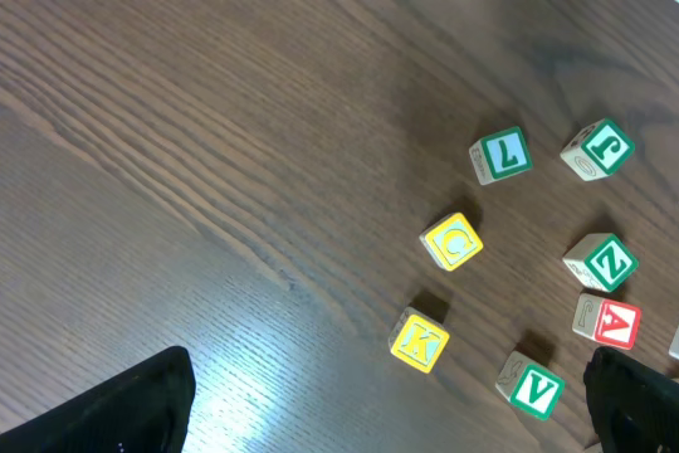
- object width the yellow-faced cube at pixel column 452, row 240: 0.03 m
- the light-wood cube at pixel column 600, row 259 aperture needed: 0.04 m
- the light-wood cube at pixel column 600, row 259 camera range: 0.28 m
